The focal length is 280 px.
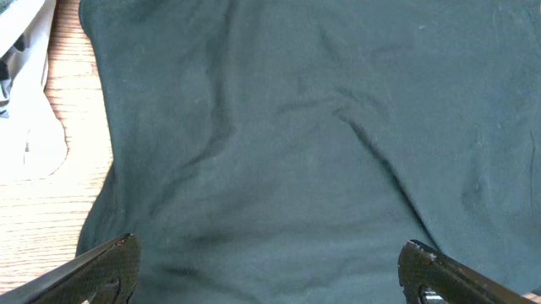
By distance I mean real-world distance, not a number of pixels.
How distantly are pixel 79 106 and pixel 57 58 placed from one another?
4.9 cm

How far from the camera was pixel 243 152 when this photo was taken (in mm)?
297

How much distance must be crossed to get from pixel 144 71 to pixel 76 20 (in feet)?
0.253

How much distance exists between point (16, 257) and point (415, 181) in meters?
0.427

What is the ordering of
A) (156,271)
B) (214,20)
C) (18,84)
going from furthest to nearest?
(214,20) → (156,271) → (18,84)

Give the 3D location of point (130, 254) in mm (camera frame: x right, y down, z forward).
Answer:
(-47, 34, 90)

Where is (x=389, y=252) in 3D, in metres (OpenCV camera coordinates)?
(0.144, 0.122, 0.334)

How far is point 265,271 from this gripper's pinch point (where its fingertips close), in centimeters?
22.2

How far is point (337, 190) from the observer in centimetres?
32.2

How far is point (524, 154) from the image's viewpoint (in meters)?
0.397

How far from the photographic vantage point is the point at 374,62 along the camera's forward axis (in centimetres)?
34.2

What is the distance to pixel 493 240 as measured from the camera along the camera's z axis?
1.232 feet

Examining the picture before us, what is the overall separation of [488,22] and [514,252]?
331 millimetres

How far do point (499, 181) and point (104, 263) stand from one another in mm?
479

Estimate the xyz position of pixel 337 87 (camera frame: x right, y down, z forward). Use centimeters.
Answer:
(7.9, -7.8, 32.8)

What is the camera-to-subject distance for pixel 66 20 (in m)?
0.261

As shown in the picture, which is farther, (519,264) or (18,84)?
(519,264)

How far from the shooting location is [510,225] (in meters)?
0.384

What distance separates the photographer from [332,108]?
32.5 cm

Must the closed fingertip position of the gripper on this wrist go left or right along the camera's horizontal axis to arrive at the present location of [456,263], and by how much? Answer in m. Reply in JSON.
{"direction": "right", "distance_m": 0.051}

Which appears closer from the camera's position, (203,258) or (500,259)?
(203,258)

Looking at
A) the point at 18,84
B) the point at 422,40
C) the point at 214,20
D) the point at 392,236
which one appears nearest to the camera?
the point at 18,84

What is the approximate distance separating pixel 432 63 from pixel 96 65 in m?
0.399

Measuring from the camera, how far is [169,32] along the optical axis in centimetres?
28.4

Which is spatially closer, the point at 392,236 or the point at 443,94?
the point at 392,236

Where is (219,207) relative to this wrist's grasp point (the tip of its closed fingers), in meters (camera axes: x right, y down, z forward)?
(-0.054, 0.023, 0.192)

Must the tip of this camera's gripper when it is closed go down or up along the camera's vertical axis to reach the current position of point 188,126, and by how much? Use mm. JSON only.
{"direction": "up", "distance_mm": 61}
